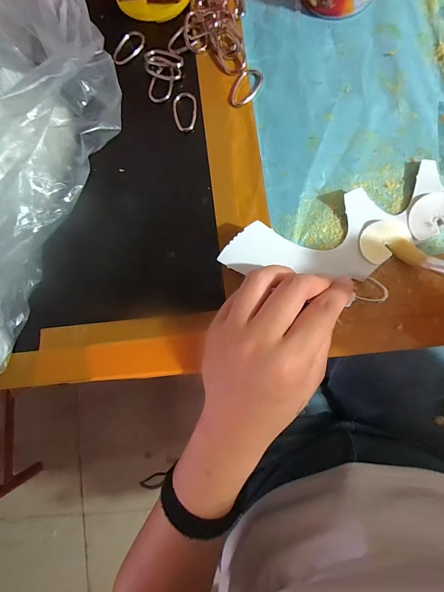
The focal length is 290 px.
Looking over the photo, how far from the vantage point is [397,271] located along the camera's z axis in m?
0.214

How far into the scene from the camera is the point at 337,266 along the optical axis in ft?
0.710

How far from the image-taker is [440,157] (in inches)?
8.55

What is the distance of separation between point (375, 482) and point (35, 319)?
337 mm

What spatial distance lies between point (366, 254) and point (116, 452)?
1.004m

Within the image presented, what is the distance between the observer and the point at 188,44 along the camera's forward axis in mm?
248

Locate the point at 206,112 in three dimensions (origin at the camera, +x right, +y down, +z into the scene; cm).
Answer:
(-1.3, -15.3, 24.3)

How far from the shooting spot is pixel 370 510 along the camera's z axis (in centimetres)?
25.8

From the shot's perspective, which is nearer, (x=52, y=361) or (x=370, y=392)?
(x=52, y=361)

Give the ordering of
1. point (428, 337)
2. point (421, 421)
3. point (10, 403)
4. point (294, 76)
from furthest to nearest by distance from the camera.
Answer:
point (10, 403)
point (421, 421)
point (294, 76)
point (428, 337)

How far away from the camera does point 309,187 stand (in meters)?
0.225

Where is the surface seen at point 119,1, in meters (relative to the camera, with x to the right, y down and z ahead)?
(-0.088, -0.254, 0.252)

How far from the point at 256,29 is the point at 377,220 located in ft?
0.626

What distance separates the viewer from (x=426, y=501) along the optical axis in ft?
0.870

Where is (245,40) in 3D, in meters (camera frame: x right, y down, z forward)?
(0.020, -0.213, 0.244)

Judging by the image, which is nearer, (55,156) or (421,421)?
(55,156)

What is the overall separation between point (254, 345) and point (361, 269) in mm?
106

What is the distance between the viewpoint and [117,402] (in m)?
0.946

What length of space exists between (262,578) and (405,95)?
42.7 centimetres

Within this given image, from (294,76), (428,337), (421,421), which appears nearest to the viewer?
(428,337)

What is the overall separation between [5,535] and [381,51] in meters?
1.252

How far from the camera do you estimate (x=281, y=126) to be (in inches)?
9.14

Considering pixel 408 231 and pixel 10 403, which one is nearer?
pixel 408 231
